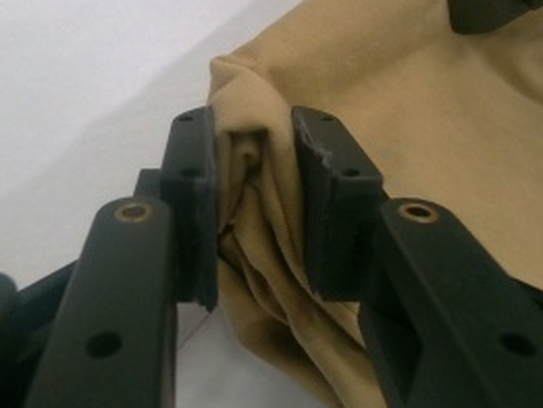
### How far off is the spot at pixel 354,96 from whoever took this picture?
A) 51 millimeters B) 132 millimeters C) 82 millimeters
B)

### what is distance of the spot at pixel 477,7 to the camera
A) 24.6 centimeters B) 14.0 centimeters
B)

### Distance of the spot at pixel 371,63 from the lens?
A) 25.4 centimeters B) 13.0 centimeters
B)

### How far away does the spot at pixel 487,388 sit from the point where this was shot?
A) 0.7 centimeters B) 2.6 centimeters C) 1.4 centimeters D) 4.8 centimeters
D)

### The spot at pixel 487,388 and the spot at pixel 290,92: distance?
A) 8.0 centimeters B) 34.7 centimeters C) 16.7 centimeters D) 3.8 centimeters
A)

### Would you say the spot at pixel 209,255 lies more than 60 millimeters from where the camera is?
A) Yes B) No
A)

